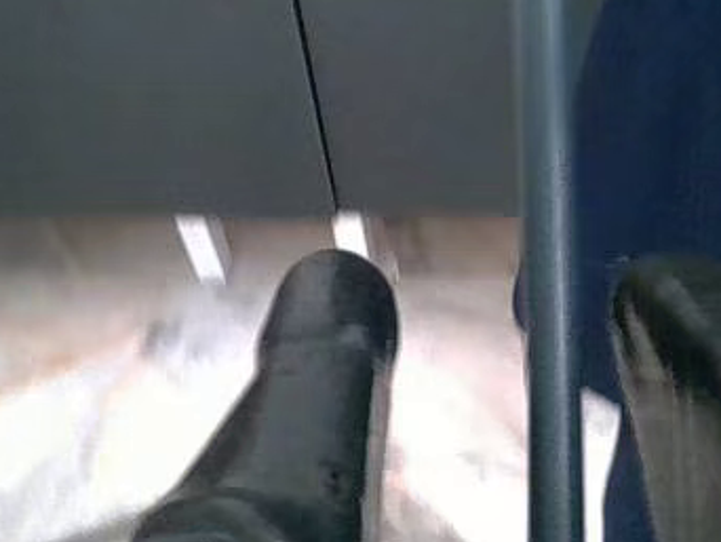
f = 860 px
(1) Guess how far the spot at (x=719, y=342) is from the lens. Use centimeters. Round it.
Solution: 8cm
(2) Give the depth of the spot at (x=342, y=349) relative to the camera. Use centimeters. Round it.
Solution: 8cm
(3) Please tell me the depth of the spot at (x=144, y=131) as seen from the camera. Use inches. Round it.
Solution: 32in
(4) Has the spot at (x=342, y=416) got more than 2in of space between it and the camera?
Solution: yes
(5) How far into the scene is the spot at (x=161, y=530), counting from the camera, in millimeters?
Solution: 64mm
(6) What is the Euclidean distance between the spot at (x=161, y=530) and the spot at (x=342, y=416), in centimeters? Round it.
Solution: 2cm
